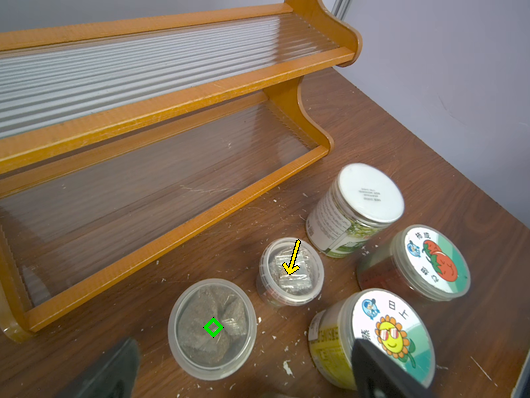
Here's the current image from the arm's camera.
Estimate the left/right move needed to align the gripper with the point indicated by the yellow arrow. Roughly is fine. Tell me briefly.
About 5 cm to the right.
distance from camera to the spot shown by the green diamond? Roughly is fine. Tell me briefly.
The depth is 20 cm.
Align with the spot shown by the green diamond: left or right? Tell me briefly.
Left, that's it.
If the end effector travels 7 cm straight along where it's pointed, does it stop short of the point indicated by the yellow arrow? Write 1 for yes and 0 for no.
1
